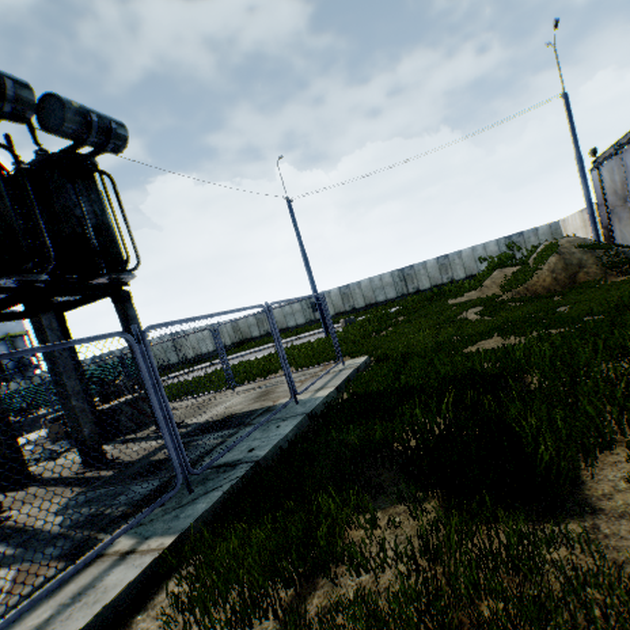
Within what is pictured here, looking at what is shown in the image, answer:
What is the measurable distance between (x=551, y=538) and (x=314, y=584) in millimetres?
1714

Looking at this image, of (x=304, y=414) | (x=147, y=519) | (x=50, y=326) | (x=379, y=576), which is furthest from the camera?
(x=50, y=326)

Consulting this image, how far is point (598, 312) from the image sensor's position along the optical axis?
31.8 ft

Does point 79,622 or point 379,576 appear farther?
point 79,622

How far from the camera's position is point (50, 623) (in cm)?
337

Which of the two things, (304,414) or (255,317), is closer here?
(304,414)

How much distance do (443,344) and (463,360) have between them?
2212 millimetres

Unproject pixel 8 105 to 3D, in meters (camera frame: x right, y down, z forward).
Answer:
(-5.39, -3.66, 8.41)

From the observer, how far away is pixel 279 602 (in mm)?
2869

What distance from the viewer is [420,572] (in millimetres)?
2788

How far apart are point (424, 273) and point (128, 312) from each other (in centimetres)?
3867

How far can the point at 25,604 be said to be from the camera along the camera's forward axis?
11.2 ft

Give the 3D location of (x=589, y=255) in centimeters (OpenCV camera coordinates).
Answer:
(994, -206, 1528)

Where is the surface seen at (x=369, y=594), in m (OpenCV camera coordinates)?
(0.35, 1.77, 2.59)

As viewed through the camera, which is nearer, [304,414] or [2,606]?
[2,606]

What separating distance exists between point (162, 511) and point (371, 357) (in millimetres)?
8890

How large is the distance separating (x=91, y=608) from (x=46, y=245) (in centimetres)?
743

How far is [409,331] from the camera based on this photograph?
1417 cm

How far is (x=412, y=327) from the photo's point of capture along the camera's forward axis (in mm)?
14295

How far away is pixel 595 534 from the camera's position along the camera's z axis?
2.69 metres

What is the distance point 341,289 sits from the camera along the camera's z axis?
4864 cm

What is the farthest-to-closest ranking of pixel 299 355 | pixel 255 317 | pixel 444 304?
1. pixel 255 317
2. pixel 444 304
3. pixel 299 355

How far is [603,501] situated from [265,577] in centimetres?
260
